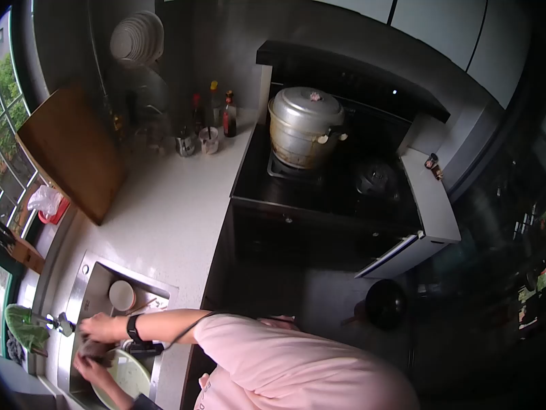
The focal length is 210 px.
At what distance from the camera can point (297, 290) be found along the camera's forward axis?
1.379 m

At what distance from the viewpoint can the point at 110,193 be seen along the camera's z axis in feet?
2.264

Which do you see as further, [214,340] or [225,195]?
[225,195]

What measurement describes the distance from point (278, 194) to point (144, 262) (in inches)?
26.25

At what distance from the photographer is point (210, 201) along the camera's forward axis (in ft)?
2.553

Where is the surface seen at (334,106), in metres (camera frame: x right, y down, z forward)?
(0.228, -0.359, 0.688)

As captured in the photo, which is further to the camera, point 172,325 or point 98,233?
point 98,233

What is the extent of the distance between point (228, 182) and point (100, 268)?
2.099ft

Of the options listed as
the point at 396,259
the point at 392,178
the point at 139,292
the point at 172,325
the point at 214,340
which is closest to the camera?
the point at 214,340

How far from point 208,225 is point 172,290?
26.3 cm

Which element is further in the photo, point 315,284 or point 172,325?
point 315,284

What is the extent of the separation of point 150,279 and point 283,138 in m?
0.680

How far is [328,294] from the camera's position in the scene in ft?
4.425

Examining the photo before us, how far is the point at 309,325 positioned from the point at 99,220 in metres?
1.361

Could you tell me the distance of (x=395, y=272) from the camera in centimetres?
123.7

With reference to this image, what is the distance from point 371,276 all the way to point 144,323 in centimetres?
142.7

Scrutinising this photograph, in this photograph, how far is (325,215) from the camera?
3.637 ft

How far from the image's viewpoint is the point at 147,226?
2.241 feet

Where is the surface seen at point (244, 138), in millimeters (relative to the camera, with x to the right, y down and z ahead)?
(-140, -328, 998)

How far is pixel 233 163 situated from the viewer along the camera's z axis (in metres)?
0.893

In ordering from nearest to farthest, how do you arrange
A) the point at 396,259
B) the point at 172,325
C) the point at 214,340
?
1. the point at 214,340
2. the point at 172,325
3. the point at 396,259

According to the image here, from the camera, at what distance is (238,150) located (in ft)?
3.082

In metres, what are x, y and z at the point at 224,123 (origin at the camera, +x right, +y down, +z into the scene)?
(-0.229, -0.390, 0.931)
